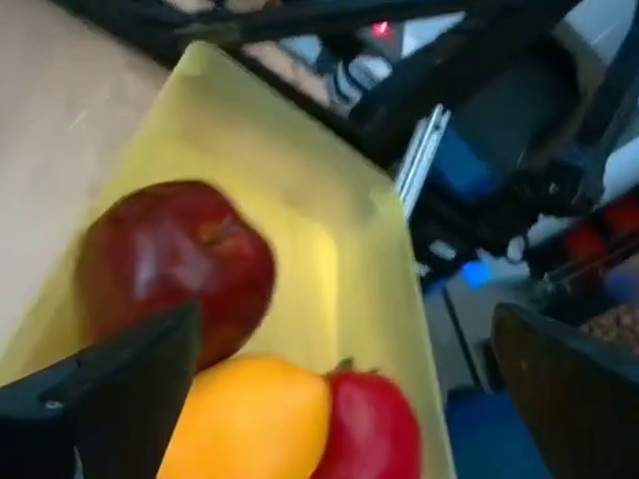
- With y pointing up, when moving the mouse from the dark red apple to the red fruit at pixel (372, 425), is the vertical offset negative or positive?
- Negative.
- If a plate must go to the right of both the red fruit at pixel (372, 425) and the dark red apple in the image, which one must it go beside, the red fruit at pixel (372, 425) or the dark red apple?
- The red fruit.
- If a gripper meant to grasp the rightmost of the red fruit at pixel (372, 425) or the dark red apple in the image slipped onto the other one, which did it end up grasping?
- The dark red apple.
